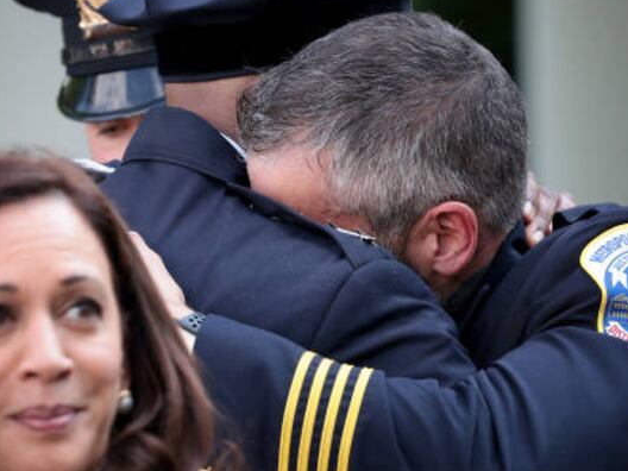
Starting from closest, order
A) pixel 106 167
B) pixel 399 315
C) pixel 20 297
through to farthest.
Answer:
pixel 20 297, pixel 399 315, pixel 106 167

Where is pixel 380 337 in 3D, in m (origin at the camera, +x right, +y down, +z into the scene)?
(0.08, 0.12, 5.50)

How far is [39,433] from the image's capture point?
4.62 metres

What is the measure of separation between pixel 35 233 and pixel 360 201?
1.14m

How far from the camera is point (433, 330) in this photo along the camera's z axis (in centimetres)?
552

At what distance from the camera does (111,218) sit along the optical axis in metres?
4.87

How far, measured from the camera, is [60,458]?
4.62 meters

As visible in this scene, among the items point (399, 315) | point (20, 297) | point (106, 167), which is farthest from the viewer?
point (106, 167)

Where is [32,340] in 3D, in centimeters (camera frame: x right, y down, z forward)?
(-28, 11, 457)

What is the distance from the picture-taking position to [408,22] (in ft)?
19.2

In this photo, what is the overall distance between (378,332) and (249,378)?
188 millimetres

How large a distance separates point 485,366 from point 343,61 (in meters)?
0.43

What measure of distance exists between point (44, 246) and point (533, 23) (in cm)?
1090

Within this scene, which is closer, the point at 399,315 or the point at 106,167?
the point at 399,315

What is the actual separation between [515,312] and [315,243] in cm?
29

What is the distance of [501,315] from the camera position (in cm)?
581

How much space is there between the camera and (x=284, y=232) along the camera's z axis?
568cm

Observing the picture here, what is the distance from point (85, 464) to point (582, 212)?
57.9 inches

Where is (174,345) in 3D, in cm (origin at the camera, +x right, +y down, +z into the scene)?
(-15, 12, 499)

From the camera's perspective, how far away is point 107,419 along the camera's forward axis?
4715 millimetres

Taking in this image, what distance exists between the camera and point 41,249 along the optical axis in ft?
15.2

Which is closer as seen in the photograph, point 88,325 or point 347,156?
point 88,325
